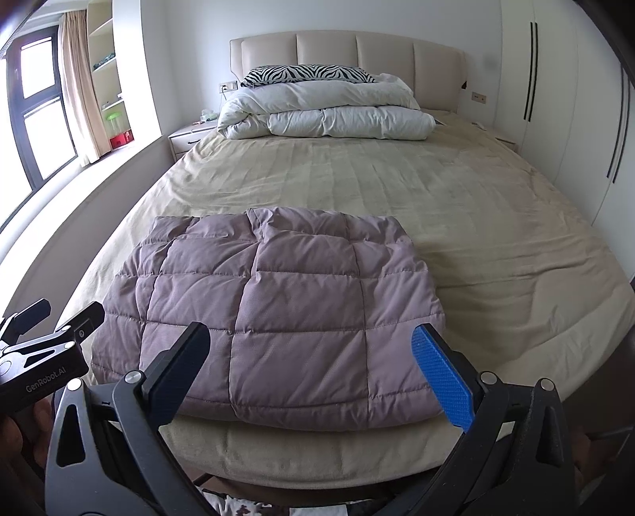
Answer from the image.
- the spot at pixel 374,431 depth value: 8.7in
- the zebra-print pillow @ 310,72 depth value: 31.9in
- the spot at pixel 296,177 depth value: 25.9in
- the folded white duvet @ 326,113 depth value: 34.2in
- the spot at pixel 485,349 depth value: 10.7in
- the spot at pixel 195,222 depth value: 15.2in
